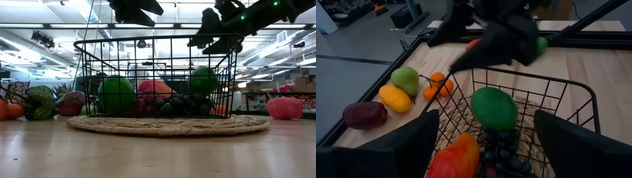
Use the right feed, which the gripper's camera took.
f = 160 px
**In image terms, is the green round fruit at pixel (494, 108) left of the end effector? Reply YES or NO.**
NO.

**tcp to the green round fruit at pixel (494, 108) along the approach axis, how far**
Around 10.6 centimeters.

